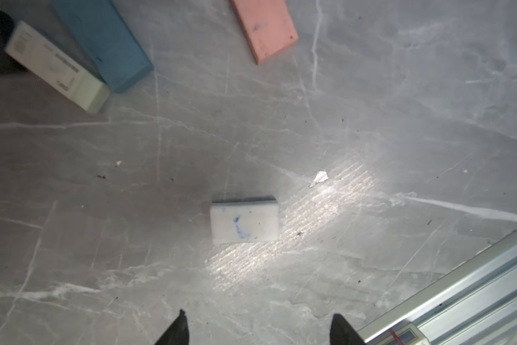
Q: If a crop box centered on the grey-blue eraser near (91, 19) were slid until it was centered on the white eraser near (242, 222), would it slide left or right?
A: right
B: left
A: A: right
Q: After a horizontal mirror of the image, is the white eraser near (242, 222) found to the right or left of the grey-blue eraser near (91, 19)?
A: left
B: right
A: A: left
